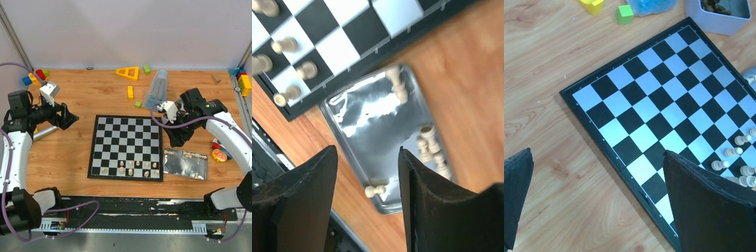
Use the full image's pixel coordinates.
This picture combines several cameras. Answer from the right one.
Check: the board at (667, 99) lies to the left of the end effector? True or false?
False
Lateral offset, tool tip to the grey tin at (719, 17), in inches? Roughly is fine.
9 right
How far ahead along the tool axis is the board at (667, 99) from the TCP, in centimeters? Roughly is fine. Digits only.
21
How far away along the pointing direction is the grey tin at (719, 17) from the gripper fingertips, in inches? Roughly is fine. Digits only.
14
